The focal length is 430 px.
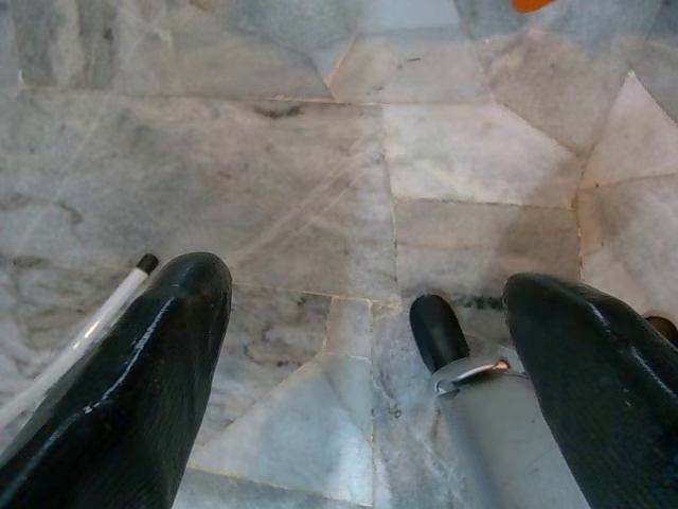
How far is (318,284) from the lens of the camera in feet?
2.22

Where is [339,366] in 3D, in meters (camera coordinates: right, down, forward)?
(-0.003, 0.177, 0.661)

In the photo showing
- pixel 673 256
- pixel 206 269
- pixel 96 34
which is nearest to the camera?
pixel 206 269

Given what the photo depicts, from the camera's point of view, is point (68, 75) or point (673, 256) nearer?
point (673, 256)

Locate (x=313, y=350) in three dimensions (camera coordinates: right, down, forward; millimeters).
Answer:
(-45, 154, 668)

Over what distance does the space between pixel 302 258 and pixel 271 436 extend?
0.29 metres

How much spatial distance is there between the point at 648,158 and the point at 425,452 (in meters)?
0.55

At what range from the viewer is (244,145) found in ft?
2.34

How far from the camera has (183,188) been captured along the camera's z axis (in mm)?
726

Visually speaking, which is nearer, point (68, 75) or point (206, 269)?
point (206, 269)

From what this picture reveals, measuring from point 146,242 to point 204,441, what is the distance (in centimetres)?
34.5

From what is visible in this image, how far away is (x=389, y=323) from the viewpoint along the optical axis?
65.4 cm

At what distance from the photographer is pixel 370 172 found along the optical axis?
0.68m

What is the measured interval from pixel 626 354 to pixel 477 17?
744mm

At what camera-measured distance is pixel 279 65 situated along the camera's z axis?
715 mm

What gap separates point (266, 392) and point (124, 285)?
284 mm

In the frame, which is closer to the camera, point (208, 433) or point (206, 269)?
point (206, 269)

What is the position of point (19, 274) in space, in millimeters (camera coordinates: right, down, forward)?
(-583, 40, 764)

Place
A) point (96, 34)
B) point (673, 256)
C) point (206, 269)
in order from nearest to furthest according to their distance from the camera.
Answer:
point (206, 269), point (673, 256), point (96, 34)

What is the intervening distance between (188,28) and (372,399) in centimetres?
70.4

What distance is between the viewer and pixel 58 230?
0.76 m

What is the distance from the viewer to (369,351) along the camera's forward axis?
0.66 m

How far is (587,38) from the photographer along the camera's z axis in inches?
25.63
